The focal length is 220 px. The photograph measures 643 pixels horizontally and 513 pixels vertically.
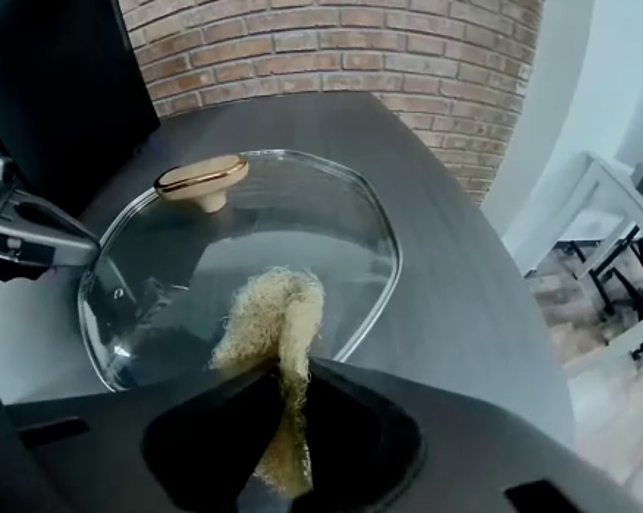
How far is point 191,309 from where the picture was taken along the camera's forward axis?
14.9 centimetres

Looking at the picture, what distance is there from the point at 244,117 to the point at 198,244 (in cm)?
39.8

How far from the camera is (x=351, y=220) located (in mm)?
210

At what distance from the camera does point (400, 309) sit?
0.15 m

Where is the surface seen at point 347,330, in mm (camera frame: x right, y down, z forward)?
(17, 48, 141)

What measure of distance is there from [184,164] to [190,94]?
17.14 inches

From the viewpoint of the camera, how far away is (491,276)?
170mm

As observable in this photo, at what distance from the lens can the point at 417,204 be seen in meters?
0.23

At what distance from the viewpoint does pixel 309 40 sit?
1.440ft

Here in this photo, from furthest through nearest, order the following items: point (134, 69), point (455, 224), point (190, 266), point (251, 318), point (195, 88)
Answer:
point (195, 88)
point (134, 69)
point (455, 224)
point (190, 266)
point (251, 318)

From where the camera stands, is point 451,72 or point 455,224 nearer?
point 455,224

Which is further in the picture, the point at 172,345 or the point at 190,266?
the point at 190,266

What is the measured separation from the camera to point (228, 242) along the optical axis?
19.2 centimetres

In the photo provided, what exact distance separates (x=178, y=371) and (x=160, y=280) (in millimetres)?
86

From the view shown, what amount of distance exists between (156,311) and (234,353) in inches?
3.69

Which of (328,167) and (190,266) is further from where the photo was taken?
(328,167)

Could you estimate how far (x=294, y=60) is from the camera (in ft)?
1.57

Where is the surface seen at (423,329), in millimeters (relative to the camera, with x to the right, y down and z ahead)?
(71, 50, 145)

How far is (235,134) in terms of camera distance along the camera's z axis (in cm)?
37.2

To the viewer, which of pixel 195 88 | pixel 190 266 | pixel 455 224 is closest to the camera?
pixel 190 266

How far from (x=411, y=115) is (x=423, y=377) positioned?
29.86 inches

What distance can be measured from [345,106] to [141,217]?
48.1 centimetres

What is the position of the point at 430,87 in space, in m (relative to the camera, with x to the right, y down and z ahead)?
(0.350, -0.509, 0.546)
